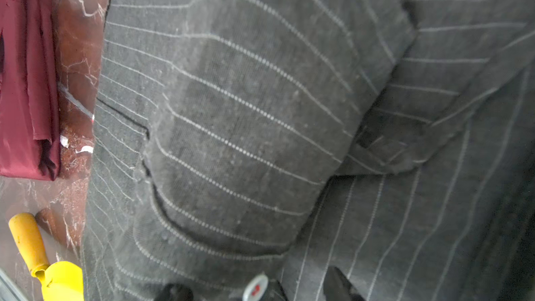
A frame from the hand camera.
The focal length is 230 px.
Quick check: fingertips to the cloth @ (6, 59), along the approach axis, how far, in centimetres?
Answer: 24
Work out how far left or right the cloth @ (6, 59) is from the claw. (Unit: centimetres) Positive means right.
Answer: -31
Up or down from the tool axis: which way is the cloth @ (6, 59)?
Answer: up
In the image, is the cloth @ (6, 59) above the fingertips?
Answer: yes
